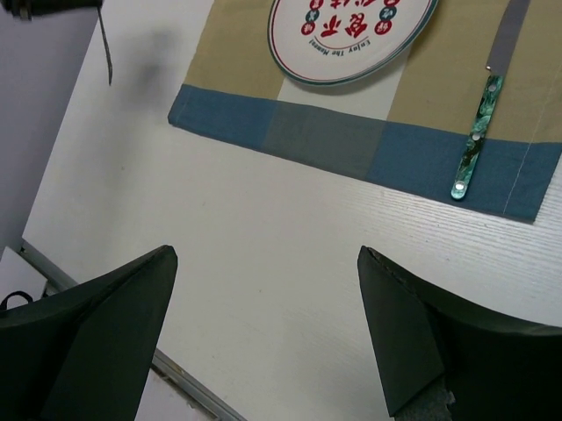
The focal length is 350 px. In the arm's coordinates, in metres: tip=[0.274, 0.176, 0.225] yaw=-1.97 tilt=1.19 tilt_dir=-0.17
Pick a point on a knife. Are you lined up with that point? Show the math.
Knife: at (502, 47)
Where the gripper would land if lowered vertically: (386, 279)
Error right in the picture ≈ 0.121 m
Error up in the picture ≈ 0.203 m
Picture right, in the arm's axes = (cos(yaw), sin(yaw)) = (cos(-1.97), sin(-1.97)) = (-0.389, -0.921)
Picture up, in the arm's axes = (-sin(yaw), cos(yaw)) = (0.921, -0.389)
Move = error right * picture right + error up * picture up = 0.121 * (-0.389, -0.921) + 0.203 * (0.921, -0.389) = (0.140, -0.190) m
Target = tip + move = (0.274, 0.176) + (0.140, -0.190) = (0.414, -0.014) m
Length of the move = sqrt(0.140^2 + (-0.190)^2) = 0.236 m
Lined up (within 0.02 m)? 0.236 >= 0.02, so no
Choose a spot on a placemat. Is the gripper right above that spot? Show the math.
Placemat: at (391, 129)
Where the gripper would land if lowered vertically: (386, 279)
Error right in the picture ≈ 0.016 m
Error up in the picture ≈ 0.149 m
Picture right, in the arm's axes = (cos(yaw), sin(yaw)) = (cos(-1.97), sin(-1.97)) = (-0.389, -0.921)
Picture up, in the arm's axes = (-sin(yaw), cos(yaw)) = (0.921, -0.389)
Move = error right * picture right + error up * picture up = 0.016 * (-0.389, -0.921) + 0.149 * (0.921, -0.389) = (0.131, -0.073) m
Target = tip + move = (0.274, 0.176) + (0.131, -0.073) = (0.405, 0.103) m
Length of the move = sqrt(0.131^2 + (-0.073)^2) = 0.150 m
Lined up (within 0.02 m)? 0.150 >= 0.02, so no
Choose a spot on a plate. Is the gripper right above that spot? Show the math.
Plate: at (325, 41)
Where the gripper would land if lowered vertically: (386, 279)
Error right in the picture ≈ -0.048 m
Error up in the picture ≈ 0.277 m
Picture right, in the arm's axes = (cos(yaw), sin(yaw)) = (cos(-1.97), sin(-1.97)) = (-0.389, -0.921)
Picture up, in the arm's axes = (-sin(yaw), cos(yaw)) = (0.921, -0.389)
Move = error right * picture right + error up * picture up = -0.048 * (-0.389, -0.921) + 0.277 * (0.921, -0.389) = (0.274, -0.064) m
Target = tip + move = (0.274, 0.176) + (0.274, -0.064) = (0.548, 0.112) m
Length of the move = sqrt(0.274^2 + (-0.064)^2) = 0.281 m
Lined up (within 0.02 m)? 0.281 >= 0.02, so no
